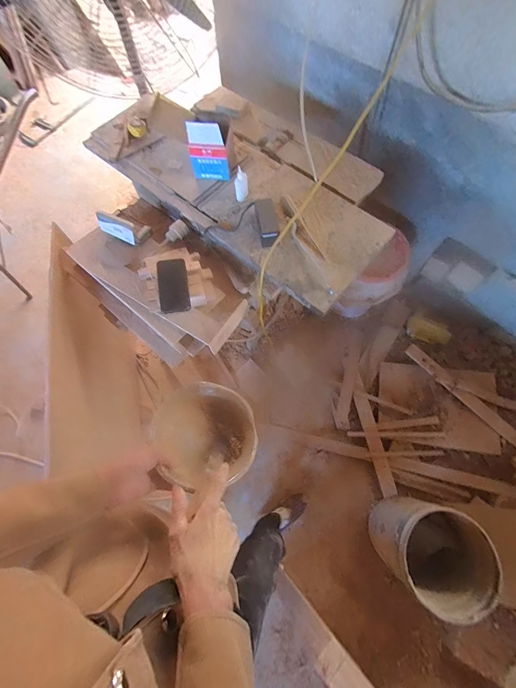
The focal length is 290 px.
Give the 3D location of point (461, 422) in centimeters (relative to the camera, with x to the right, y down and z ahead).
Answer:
(87.7, 33.6, 126.2)

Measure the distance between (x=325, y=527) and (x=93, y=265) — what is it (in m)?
1.341

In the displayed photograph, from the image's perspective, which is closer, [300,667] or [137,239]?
[137,239]

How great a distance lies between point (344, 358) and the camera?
4.445ft

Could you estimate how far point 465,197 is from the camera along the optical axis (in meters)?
1.050

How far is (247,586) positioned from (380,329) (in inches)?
46.86

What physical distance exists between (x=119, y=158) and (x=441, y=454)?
1653 millimetres

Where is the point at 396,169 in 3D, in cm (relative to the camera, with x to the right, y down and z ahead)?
(52.4, -66.0, 111.2)

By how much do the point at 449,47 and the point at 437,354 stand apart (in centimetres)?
115.6

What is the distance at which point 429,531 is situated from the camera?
1.067 meters

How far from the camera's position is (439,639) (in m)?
1.027

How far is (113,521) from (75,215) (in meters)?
1.876

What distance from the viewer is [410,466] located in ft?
4.144

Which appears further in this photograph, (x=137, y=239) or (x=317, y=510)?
(x=317, y=510)

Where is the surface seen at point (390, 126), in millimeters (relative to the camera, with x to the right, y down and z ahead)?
(461, -755, 1019)

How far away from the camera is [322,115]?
1.121 metres

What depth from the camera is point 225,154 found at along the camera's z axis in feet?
2.704

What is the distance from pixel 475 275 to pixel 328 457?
0.979 metres

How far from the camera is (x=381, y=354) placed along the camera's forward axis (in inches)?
54.89

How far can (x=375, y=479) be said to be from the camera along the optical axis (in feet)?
4.102
